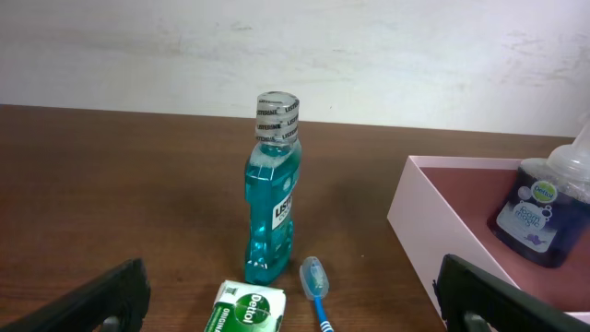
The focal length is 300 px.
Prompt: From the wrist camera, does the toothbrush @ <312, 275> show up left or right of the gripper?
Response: right

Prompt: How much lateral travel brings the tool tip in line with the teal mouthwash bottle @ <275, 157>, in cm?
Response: 1.5 centimeters to the left

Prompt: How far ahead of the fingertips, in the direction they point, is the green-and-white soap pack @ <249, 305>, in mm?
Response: 89 millimeters

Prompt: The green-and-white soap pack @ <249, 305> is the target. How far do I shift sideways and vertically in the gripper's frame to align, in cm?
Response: 3.6 centimeters to the left, then 12.6 centimeters down

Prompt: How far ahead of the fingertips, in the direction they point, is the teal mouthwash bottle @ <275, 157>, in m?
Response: 0.134 meters

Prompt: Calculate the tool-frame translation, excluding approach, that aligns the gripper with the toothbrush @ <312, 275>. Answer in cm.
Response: 1.5 centimeters to the right, then 13.9 centimeters down

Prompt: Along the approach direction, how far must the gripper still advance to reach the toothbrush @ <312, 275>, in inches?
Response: 5.2 inches

